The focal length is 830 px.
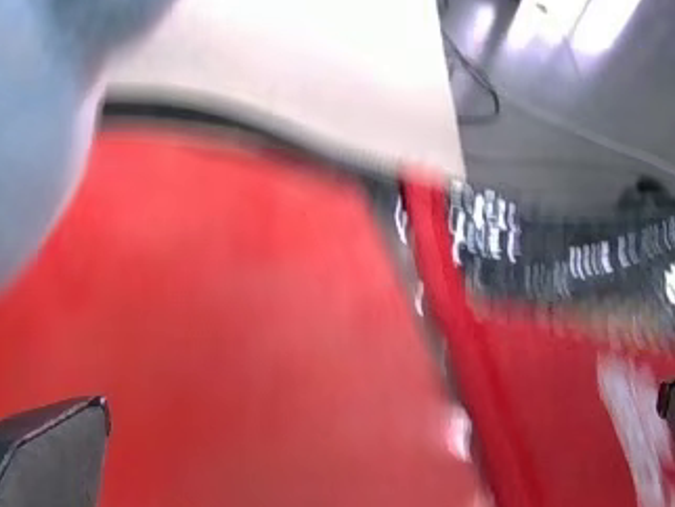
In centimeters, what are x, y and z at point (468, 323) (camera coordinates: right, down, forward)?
(3.0, 1.6, 19.0)

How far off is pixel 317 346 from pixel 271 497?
0.039 meters

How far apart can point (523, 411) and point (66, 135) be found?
10.9 cm

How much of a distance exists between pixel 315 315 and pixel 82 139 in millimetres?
74

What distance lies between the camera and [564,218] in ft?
0.718

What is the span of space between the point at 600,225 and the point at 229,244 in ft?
0.318

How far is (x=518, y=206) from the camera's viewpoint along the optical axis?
0.219m

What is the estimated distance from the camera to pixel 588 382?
184mm

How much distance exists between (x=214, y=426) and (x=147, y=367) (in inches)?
0.72

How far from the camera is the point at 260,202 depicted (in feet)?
0.677

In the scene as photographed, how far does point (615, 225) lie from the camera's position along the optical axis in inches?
8.68

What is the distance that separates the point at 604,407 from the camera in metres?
0.181

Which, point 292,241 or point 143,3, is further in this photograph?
point 292,241

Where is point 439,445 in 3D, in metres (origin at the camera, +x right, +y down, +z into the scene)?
(0.021, 0.040, 0.172)

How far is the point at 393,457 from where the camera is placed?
16.7cm

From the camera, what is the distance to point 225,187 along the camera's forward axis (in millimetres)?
206

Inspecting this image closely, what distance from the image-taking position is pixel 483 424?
0.573 feet

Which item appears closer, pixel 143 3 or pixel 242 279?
pixel 143 3

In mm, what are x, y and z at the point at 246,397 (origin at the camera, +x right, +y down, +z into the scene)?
(-19, 29, 167)
